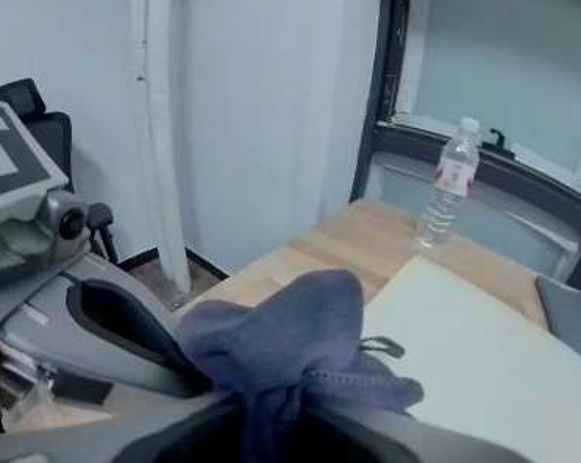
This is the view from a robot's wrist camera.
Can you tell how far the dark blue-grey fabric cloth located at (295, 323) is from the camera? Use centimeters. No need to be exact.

10

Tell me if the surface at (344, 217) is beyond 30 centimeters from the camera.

yep

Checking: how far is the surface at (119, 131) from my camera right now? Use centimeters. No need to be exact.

104

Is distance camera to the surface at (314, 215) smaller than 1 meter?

yep

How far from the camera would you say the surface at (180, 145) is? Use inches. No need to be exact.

47

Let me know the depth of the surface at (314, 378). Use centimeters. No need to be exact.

9

